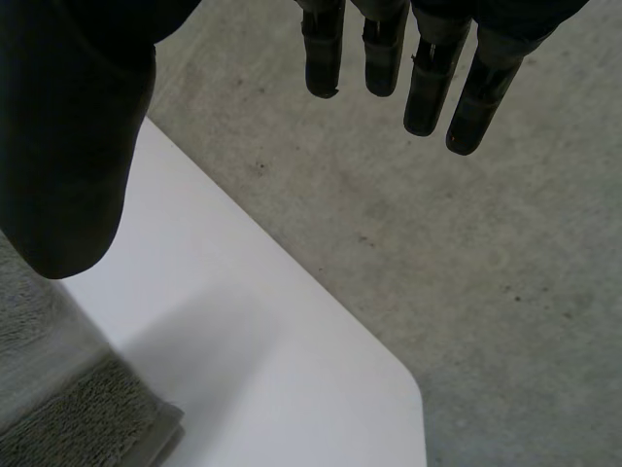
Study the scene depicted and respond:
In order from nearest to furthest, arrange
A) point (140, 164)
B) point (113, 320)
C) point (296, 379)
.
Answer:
point (113, 320) → point (296, 379) → point (140, 164)

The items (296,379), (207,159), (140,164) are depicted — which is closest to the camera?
(296,379)

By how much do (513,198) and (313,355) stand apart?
359 millimetres

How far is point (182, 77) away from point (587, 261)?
2.224 feet

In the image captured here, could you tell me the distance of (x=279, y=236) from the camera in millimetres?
645

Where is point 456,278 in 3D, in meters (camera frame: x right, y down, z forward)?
(0.231, 0.075, 0.594)

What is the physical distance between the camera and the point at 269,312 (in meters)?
0.494

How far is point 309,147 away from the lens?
0.601 m

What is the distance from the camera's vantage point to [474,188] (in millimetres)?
557

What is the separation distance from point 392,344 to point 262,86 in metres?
0.470

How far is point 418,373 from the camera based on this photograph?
0.644 metres

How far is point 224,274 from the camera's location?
0.487 metres

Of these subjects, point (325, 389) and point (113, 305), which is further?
point (325, 389)

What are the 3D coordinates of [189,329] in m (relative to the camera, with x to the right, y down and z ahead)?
(-0.118, 0.099, 0.380)

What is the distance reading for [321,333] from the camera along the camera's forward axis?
1.760 ft

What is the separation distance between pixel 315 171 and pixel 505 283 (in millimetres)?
338

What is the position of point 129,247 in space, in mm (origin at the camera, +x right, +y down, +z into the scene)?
(-190, 19, 408)

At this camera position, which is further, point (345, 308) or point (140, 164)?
point (345, 308)

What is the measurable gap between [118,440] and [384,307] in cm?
45.5

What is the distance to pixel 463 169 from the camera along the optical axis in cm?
55.5

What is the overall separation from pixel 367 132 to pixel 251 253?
25.0 cm

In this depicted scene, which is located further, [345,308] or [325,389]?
[345,308]

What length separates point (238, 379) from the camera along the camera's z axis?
1.220 feet
